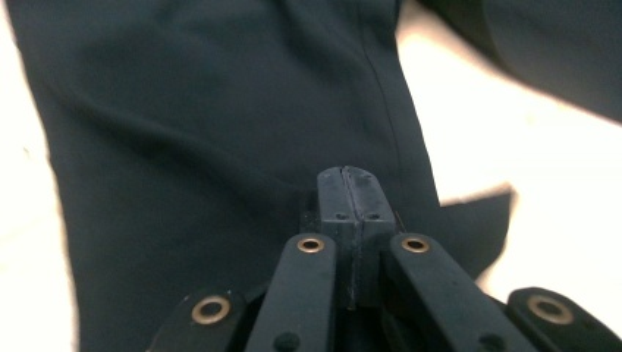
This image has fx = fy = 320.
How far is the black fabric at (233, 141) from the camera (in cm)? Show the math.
Actual span ≈ 20.1 cm
Opposite edges: (58, 179), (411, 103)
Span in the image = √((411 - 58)² + (179 - 103)²) = 361 px
Distance from the camera = focal length · actual span / span in the image = 320 · 20.1 / 361 = 17.8 cm
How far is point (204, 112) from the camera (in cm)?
18.3
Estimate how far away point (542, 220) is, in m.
0.17
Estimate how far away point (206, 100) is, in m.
0.19
